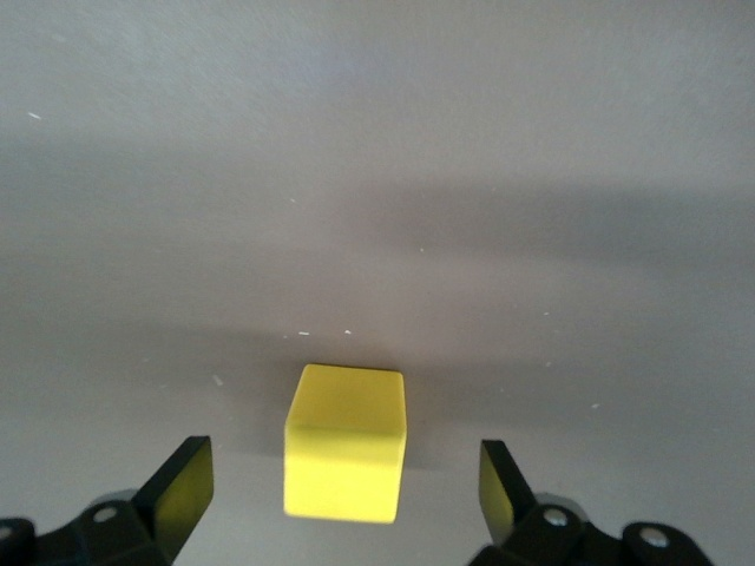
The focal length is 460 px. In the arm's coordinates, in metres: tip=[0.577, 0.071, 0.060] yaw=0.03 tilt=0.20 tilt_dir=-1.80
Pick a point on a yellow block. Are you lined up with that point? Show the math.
Yellow block: at (347, 415)
Going straight down, the gripper lands at: (356, 413)
Offset right in the picture ≈ -0.004 m
Offset up in the picture ≈ -0.001 m
Picture right, in the arm's axes = (cos(yaw), sin(yaw)) = (cos(0.03), sin(0.03)) = (1.000, 0.030)
Picture up, in the arm's axes = (-sin(yaw), cos(yaw)) = (-0.030, 1.000)
Move = offset right × picture right + offset up × picture up = -0.004 × (1.000, 0.030) + (-0.001) × (-0.030, 1.000) = (-0.004, -0.001) m
New position = tip + move = (0.577, 0.071) + (-0.004, -0.001) = (0.573, 0.070) m
Length of the move = √((-0.004)² + (-0.001)²) = 0.004 m
Lined up (within 0.02 m)? 0.004 < 0.02, so yes
